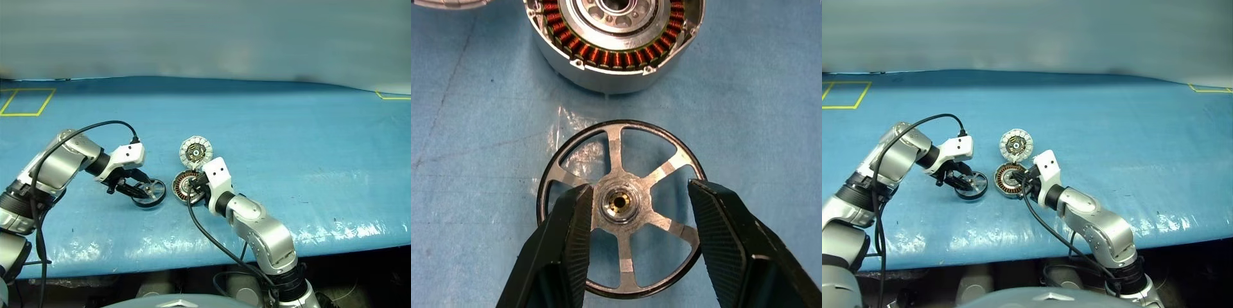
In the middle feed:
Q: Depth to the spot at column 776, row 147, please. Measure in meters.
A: Approximately 0.157 m.
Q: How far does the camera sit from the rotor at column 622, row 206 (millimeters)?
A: 111 mm from the camera.
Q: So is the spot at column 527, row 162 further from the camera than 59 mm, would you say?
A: yes
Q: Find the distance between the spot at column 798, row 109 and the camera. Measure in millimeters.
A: The camera is 164 mm from the spot at column 798, row 109.
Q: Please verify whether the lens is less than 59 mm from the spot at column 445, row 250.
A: no
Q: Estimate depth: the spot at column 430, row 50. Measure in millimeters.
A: Roughly 134 mm from the viewpoint.
